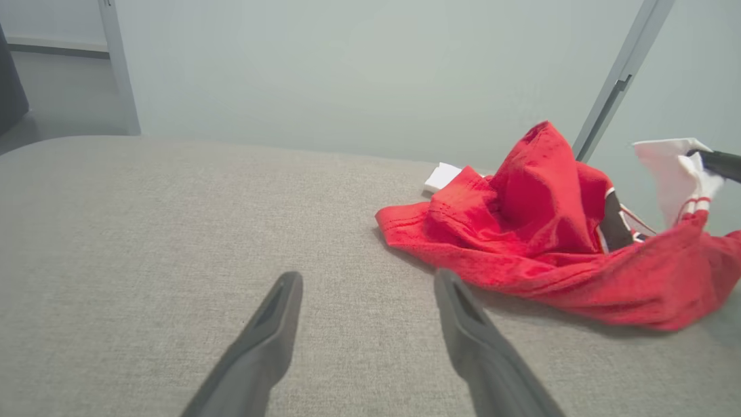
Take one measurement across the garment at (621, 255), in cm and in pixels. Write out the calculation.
Physical size ≈ 23.9 cm
Edge pixels: (455, 177), (722, 303)
Size in the image = √((722 - 455)² + (303 - 177)²) = 295 px
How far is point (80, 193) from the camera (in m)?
0.258
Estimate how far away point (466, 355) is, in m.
0.081
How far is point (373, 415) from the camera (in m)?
0.161
